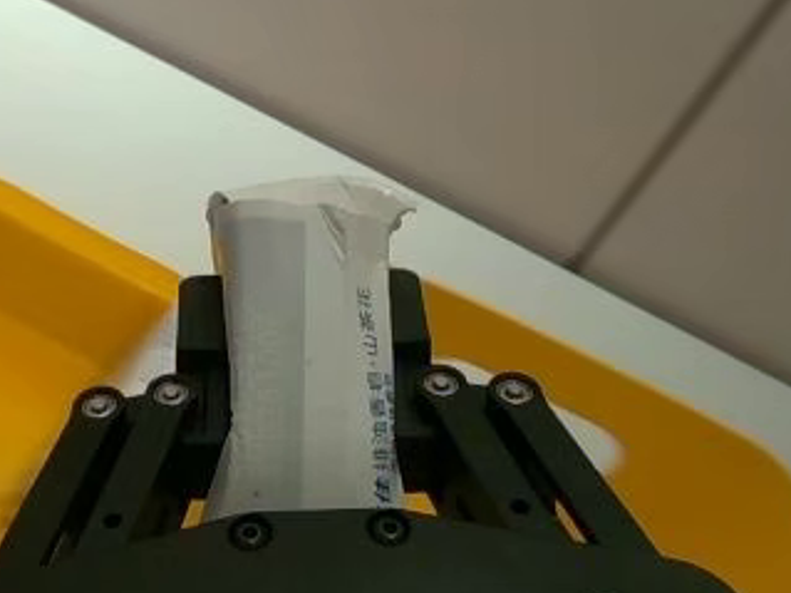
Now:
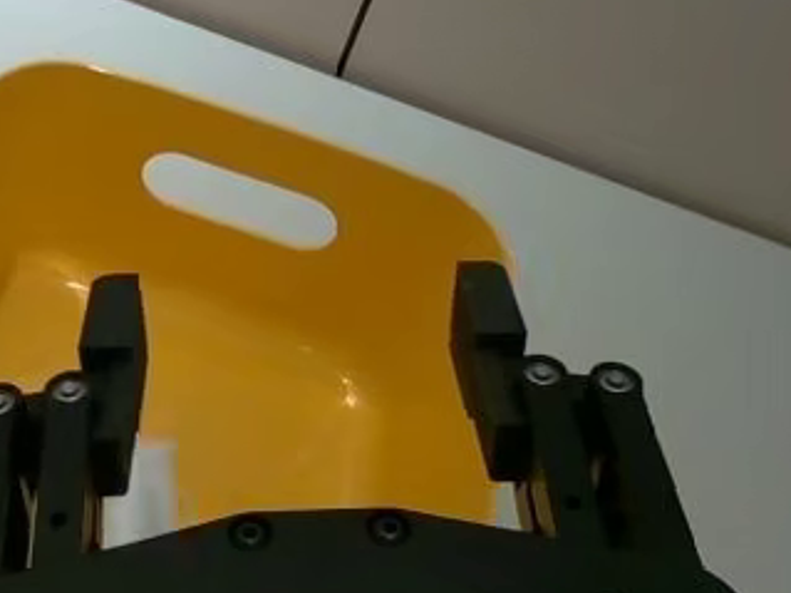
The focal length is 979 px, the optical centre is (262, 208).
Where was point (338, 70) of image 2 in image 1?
[575, 266]
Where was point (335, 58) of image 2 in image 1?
[573, 252]
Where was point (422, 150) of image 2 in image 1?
[658, 365]
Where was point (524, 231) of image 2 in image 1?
hidden
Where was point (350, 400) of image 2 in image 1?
out of view
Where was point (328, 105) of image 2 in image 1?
[563, 303]
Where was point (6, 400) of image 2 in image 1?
on the gripper
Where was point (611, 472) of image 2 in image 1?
on the gripper
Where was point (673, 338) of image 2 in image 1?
out of view
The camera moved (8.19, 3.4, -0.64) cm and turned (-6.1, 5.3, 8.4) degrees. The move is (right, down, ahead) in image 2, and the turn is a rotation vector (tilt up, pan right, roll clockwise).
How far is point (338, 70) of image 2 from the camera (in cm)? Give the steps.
Match in image 1: (575, 266)
Lens distortion: small
Without the rotation = (575, 266) rotated by (6.1, -5.3, -8.4) degrees = (476, 123)
Disparity in x = 476 − 338 = 138 px
Pixels from centre = 476 − 262 = 214 px
Depth = (focal length × move right − pixels from centre × move ahead) ÷ disparity = (979 × 8.19 − 214 × (-0.64)) ÷ 138 = (8018.01 − (-136.96)) ÷ 138 = 8154.97 ÷ 138 = 59.1 cm
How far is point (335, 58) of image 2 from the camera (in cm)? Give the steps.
Match in image 1: (573, 252)
Lens distortion: small
Without the rotation = (573, 252) rotated by (6.1, -5.3, -8.4) degrees = (472, 110)
Disparity in x = 472 − 335 = 137 px
Pixels from centre = 472 − 262 = 210 px
Depth = (focal length × move right − pixels from centre × move ahead) ÷ disparity = (979 × 8.19 − 210 × (-0.64)) ÷ 137 = (8018.01 − (-134.4)) ÷ 137 = 8152.41 ÷ 137 = 59.5 cm
